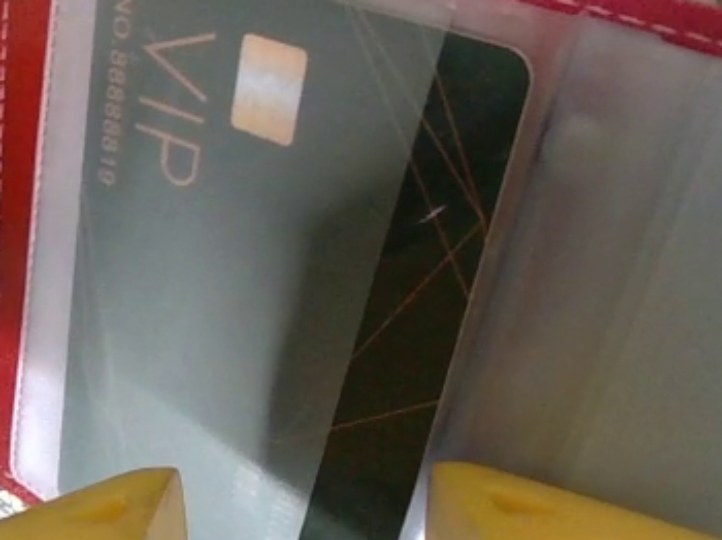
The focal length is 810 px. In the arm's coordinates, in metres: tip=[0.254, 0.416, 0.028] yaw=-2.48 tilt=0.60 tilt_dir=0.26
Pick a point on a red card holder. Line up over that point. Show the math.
Red card holder: pixel (15, 155)
Going straight down, the gripper lands at: (349, 461)
Gap right in the image ≈ -0.056 m
Gap up in the image ≈ 0.035 m
Image right, in the arm's axes = (cos(yaw), sin(yaw)) = (cos(-2.48), sin(-2.48)) = (-0.789, -0.614)
Image up, in the arm's axes = (-sin(yaw), cos(yaw)) = (0.614, -0.789)
Move = gap right × image right + gap up × image up = -0.056 × (-0.789, -0.614) + 0.035 × (0.614, -0.789) = (0.066, 0.007) m
New position = tip + move = (0.254, 0.416) + (0.066, 0.007) = (0.320, 0.423) m
Distance to move = √(0.066² + 0.007²) = 0.066 m
Lined up to begin with (within 0.02 m)? 0.066 ≥ 0.02, so no
